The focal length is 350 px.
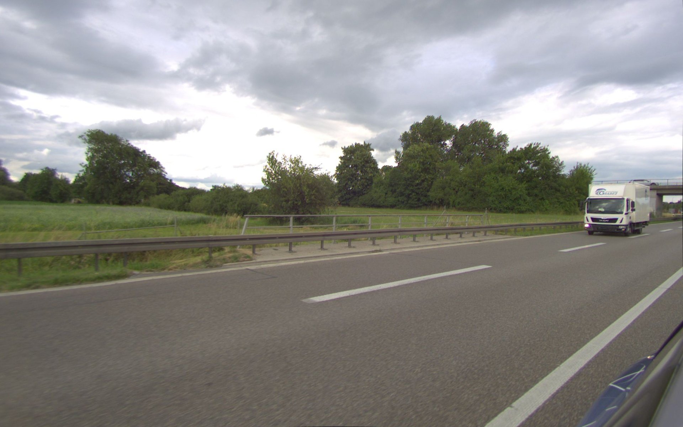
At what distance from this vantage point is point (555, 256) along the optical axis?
11681 millimetres

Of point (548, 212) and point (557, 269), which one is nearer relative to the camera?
point (557, 269)

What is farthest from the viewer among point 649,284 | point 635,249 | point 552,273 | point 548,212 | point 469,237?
point 548,212

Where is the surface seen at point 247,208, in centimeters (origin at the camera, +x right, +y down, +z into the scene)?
(-1384, -12, 5430)

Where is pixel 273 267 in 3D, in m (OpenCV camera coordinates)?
(-1.63, 1.44, 9.05)

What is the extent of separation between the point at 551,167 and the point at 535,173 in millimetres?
2970

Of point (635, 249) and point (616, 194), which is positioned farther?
point (616, 194)

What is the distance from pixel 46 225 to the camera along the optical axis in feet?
91.2

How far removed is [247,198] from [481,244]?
146 ft

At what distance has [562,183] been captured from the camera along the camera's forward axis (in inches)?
2746

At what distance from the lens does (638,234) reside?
22383mm

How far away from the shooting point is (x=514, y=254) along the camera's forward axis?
12216 millimetres

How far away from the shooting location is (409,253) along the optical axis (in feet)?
39.9

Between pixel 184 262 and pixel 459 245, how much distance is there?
10.6m

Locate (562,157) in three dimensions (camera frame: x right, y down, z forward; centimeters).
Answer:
(4535, -1009, 7103)

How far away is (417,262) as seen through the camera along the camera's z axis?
996 cm

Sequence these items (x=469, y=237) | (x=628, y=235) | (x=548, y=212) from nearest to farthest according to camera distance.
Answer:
(x=469, y=237), (x=628, y=235), (x=548, y=212)

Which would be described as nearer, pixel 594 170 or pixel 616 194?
pixel 616 194

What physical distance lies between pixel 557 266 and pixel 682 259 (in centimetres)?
516

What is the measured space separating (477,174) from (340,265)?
74.1 meters

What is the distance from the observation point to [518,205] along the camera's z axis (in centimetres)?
6911

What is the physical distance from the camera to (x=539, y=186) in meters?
70.3

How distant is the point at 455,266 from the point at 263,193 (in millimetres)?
35927
